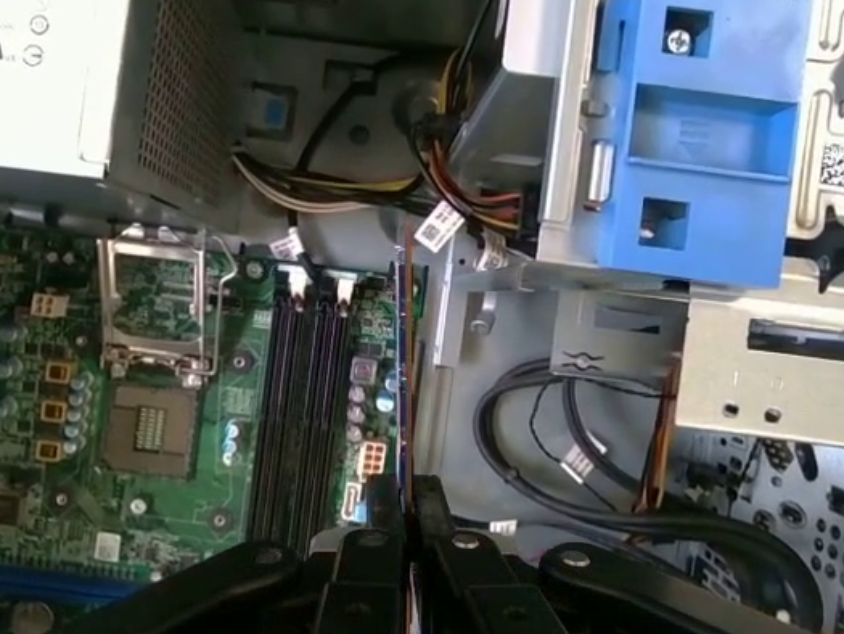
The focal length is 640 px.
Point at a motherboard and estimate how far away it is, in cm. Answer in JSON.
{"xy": [111, 411], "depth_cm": 29.4}
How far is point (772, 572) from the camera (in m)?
0.238
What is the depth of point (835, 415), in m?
0.150
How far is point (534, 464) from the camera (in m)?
0.311
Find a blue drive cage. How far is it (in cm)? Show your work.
Location: (701, 57)
Endpoints: (605, 85), (798, 109)
Apparent size = √((798 − 605)² + (109 − 85)²) = 194 px
Real size ≈ 4.3 cm
Depth = focal length × real size / apparent size = 640 × 4.3 / 194 = 14.2 cm
